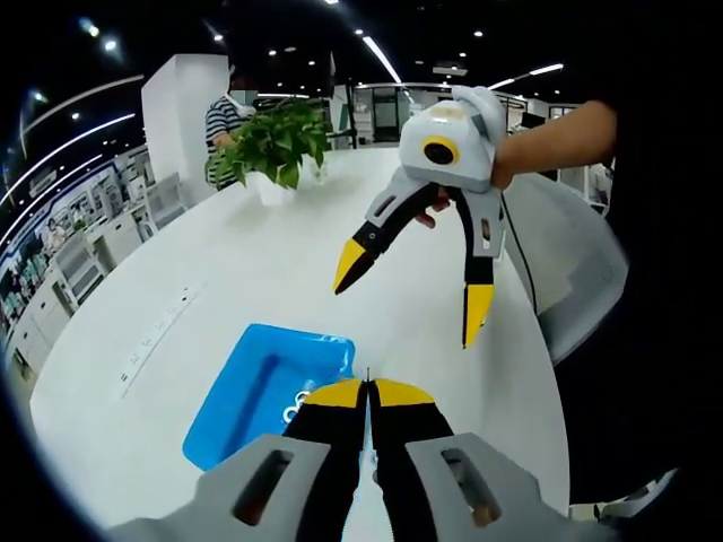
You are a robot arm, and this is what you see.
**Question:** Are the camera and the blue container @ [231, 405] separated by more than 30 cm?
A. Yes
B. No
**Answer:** B

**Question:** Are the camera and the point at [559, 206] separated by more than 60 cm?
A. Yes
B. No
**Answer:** B

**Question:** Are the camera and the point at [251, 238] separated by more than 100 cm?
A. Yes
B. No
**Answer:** B

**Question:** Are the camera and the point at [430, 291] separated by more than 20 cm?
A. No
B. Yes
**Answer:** B

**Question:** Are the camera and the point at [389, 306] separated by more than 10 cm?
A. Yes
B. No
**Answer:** A

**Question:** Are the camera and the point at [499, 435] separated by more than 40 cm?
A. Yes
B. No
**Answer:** B

